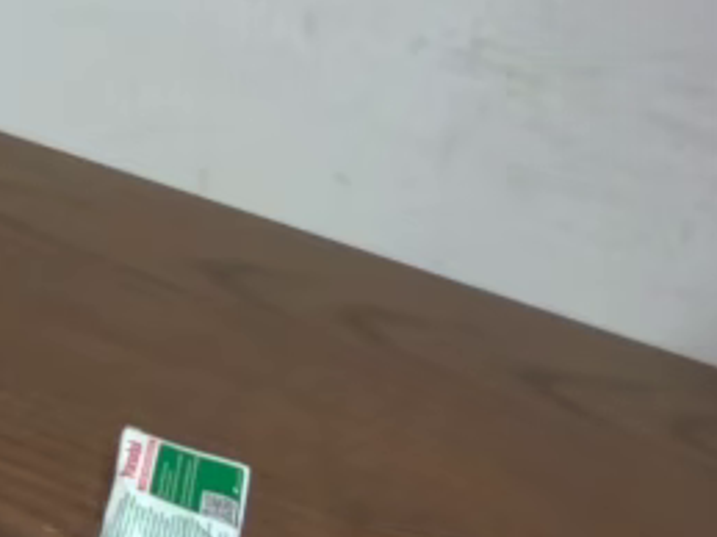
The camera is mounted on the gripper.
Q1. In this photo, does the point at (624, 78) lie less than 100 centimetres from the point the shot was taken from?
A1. Yes.

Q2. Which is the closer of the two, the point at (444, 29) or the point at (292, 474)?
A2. The point at (292, 474).

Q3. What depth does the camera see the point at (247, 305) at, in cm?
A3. 50.7 centimetres.

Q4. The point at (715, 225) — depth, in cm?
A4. 62.1 centimetres.

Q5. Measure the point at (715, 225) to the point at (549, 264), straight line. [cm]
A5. 9.9 centimetres.

